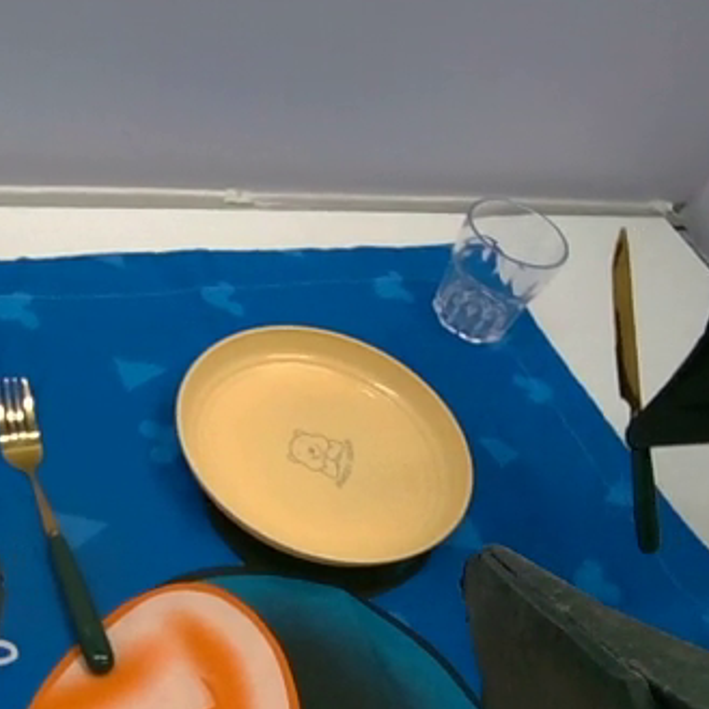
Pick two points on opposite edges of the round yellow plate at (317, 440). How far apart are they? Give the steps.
True size ≈ 19.9 cm
Opposite edges: (185, 377), (463, 516)
Size in the image = √((463 - 185)² + (516 - 377)²) = 311 px
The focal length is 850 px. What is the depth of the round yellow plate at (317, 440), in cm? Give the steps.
Depth = focal length × true size / size in the image = 850 × 19.9 / 311 = 54.4 cm
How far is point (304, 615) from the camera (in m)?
0.486
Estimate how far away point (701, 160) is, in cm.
91.2
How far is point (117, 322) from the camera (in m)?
0.590
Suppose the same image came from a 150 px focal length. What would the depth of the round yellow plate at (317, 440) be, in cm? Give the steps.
Depth = focal length × true size / size in the image = 150 × 19.9 / 311 = 9.6 cm
